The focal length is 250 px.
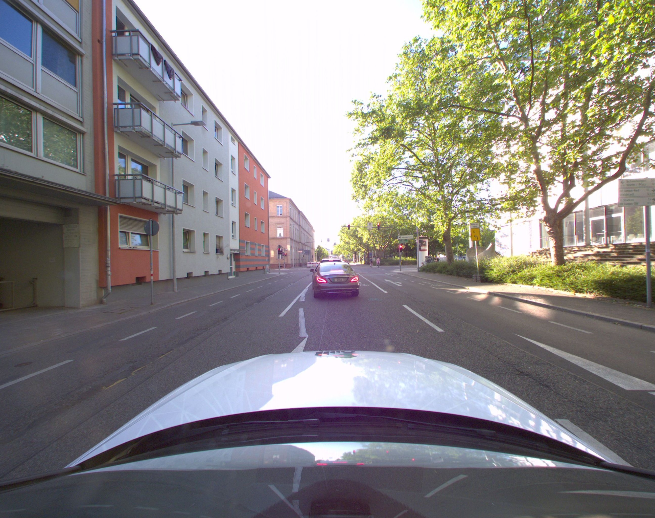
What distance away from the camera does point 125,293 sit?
1011 centimetres

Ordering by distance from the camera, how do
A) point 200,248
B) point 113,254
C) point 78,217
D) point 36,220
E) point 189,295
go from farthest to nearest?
point 200,248, point 189,295, point 113,254, point 78,217, point 36,220

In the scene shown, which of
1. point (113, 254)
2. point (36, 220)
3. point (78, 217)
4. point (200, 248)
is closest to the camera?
point (36, 220)

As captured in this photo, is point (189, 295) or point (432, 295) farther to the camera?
point (189, 295)

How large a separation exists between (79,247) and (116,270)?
143 cm

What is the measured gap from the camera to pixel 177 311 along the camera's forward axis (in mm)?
7957

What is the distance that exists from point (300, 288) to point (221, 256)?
27.3 feet

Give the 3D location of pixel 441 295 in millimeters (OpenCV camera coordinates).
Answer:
(4575, 1546, 10223)

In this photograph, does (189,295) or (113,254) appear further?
(189,295)

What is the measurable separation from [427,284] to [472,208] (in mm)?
10070

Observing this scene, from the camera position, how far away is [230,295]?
38.2 ft

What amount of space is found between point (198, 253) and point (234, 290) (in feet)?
12.9

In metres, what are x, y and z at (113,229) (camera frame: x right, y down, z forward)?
(-8.44, -1.07, 9.46)

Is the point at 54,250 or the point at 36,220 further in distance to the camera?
the point at 54,250

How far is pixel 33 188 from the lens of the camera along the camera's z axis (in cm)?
662

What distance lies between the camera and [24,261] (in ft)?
28.2

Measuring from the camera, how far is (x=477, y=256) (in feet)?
55.9

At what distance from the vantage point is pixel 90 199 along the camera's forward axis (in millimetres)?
7888

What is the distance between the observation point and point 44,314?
24.1 feet

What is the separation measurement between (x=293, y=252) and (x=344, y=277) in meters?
39.9

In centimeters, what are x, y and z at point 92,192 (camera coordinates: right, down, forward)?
(-862, -231, 880)

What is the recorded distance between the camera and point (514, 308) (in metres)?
7.48

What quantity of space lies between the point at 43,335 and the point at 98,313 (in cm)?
232
